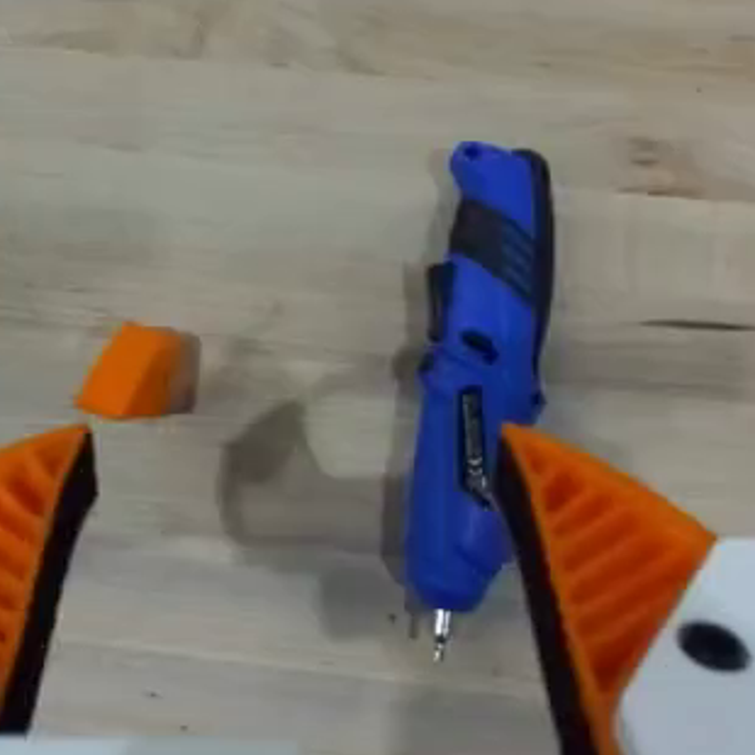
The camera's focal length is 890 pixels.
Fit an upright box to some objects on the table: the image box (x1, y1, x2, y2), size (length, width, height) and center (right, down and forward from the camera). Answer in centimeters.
orange block: [76, 321, 197, 419]; [3.7, 2.9, 8.9]; [-9.7, -0.3, 36.7] cm

